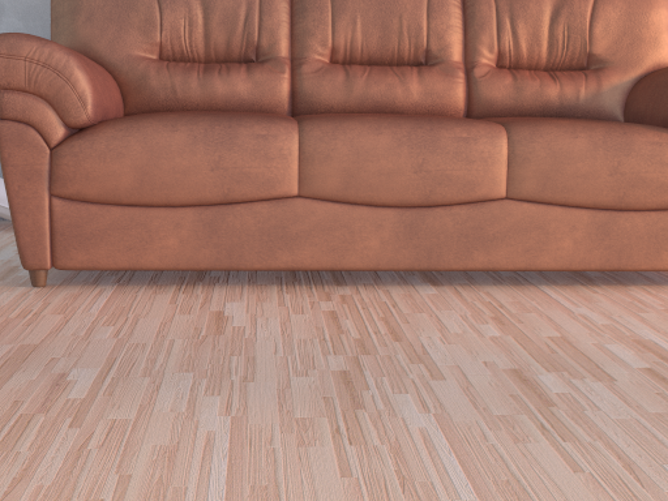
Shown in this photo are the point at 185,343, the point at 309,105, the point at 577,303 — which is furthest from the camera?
the point at 309,105

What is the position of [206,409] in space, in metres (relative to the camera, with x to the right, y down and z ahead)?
(-0.21, 0.26, 1.93)

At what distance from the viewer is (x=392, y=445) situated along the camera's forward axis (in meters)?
1.73

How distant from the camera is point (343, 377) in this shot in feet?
7.04

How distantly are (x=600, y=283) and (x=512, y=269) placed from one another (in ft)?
0.97

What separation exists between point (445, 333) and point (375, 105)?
4.10 feet

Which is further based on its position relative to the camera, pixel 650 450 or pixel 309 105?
pixel 309 105

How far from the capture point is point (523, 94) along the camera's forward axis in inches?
144

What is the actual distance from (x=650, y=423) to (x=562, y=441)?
0.19m

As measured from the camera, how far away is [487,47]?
3.74 metres

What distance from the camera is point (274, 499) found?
1.50 metres

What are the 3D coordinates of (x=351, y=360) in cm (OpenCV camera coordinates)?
(4, 22, 228)

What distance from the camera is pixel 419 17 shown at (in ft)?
12.2

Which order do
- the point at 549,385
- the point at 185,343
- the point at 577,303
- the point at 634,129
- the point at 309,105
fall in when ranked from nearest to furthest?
1. the point at 549,385
2. the point at 185,343
3. the point at 577,303
4. the point at 634,129
5. the point at 309,105

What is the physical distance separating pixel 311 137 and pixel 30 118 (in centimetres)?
71

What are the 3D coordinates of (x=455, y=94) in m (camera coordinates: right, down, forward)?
(0.39, -0.49, 3.65)

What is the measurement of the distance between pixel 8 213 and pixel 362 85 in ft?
4.73

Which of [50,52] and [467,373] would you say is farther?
[50,52]

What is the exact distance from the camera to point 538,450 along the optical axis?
171 centimetres

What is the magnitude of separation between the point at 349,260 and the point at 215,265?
35 centimetres

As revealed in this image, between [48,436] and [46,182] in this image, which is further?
[46,182]

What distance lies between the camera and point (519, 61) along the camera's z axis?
379cm

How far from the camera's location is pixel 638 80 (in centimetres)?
378
